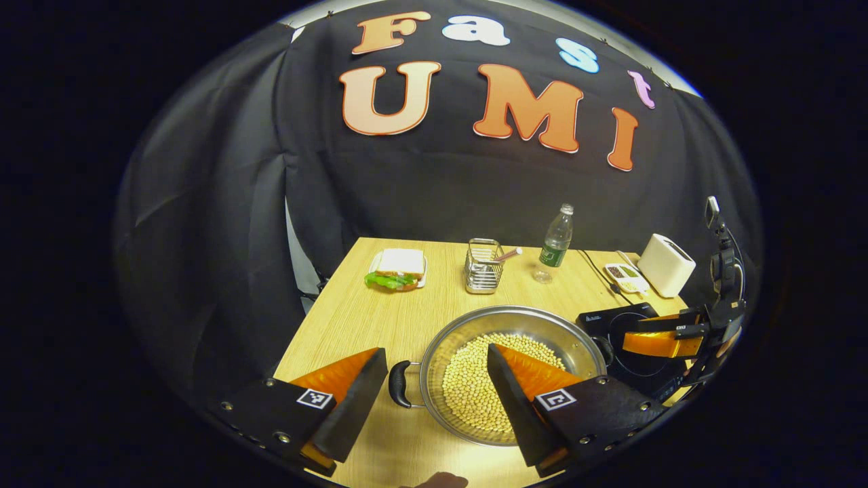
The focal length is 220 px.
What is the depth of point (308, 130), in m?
0.544
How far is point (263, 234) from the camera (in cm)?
55.3
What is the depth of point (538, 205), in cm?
66.4
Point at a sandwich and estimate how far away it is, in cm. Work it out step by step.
Pixel: (399, 272)
Opposite edges: (374, 269), (425, 269)
Apparent span = 425 − 374 = 51 px
Real span ≈ 10.7 cm
Distance from the camera = focal length × real span / apparent span = 220 × 10.7 / 51 = 46.2 cm
